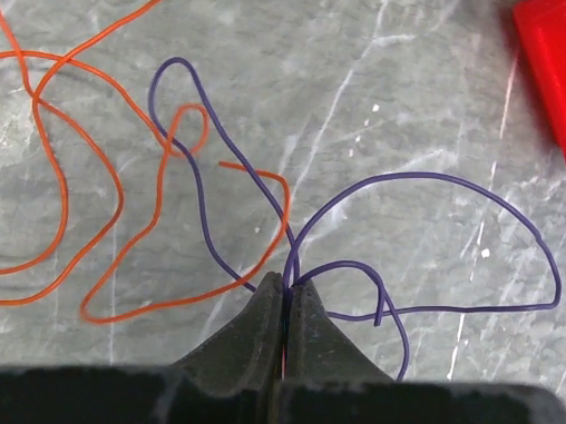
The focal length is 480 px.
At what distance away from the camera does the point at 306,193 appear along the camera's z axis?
0.253 meters

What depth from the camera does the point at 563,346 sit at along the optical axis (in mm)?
358

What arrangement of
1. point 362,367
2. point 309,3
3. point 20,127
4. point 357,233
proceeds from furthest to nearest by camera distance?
point 357,233, point 309,3, point 20,127, point 362,367

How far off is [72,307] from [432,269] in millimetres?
202

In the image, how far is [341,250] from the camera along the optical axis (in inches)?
10.42

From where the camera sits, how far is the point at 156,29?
215 millimetres

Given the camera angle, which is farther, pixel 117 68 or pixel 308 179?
pixel 308 179

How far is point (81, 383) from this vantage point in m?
0.034

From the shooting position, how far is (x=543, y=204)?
0.333 meters

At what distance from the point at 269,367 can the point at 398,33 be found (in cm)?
23.7

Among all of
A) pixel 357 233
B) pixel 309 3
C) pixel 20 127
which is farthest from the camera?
pixel 357 233

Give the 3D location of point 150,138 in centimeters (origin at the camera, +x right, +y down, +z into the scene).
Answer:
(-5.8, -3.2, 21.8)

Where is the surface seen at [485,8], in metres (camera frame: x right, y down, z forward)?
(0.126, -0.126, 0.294)

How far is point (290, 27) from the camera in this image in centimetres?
24.1

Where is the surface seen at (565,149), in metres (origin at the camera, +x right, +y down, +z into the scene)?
(0.182, -0.040, 0.299)

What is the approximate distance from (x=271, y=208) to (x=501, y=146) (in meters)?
0.169

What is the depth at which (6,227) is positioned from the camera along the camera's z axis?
0.648 ft

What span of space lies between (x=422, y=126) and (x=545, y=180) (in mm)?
119

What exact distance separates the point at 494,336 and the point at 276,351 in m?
0.283

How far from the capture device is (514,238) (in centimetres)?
32.4

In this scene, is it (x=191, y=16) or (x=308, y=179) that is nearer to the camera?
(x=191, y=16)

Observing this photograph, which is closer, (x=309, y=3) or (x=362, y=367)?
(x=362, y=367)

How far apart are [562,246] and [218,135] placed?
27.3cm
